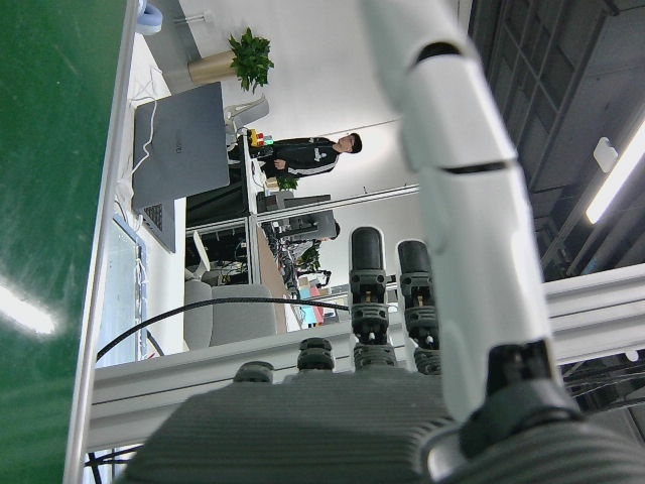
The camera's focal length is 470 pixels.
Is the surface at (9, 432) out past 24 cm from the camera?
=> nope
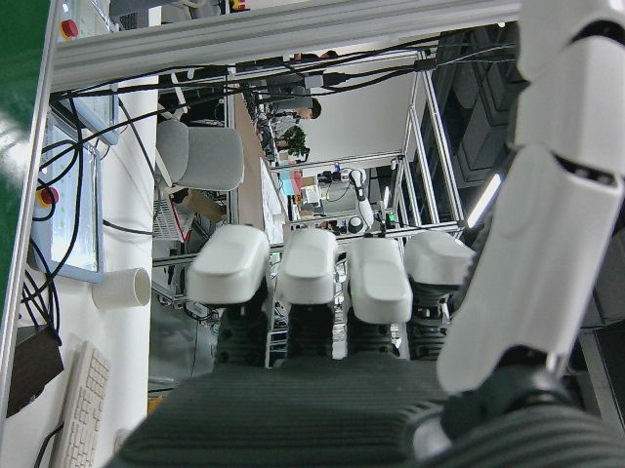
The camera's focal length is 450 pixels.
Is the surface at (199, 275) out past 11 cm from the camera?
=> yep
